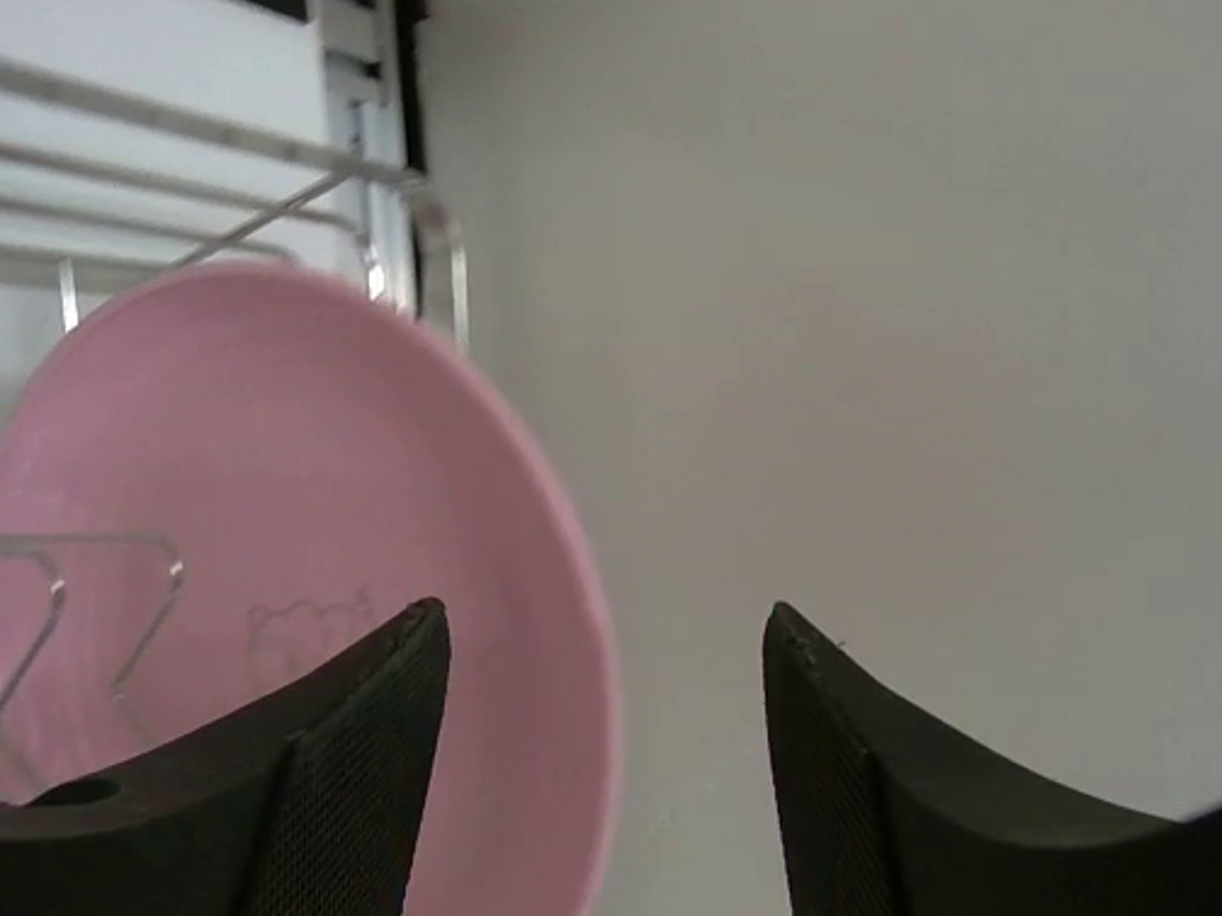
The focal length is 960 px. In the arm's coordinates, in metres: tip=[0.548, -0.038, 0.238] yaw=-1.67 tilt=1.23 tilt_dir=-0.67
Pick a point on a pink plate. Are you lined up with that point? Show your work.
Pink plate: pixel (232, 577)
Going straight down, the gripper lands at: (56, 583)
Gap right in the image ≈ 0.022 m
Gap up in the image ≈ 0.002 m
Image right, in the arm's axes = (cos(yaw), sin(yaw)) = (cos(-1.67), sin(-1.67)) = (-0.099, -0.995)
Image up, in the arm's axes = (-sin(yaw), cos(yaw)) = (0.995, -0.099)
Move = gap right × image right + gap up × image up = 0.022 × (-0.099, -0.995) + 0.002 × (0.995, -0.099) = (0.000, -0.022) m
Target = tip + move = (0.548, -0.038) + (0.000, -0.022) = (0.548, -0.060) m
Distance to move = √(0.000² + (-0.022)²) = 0.022 m
Lined up (within 0.02 m)? 0.022 ≥ 0.02, so no
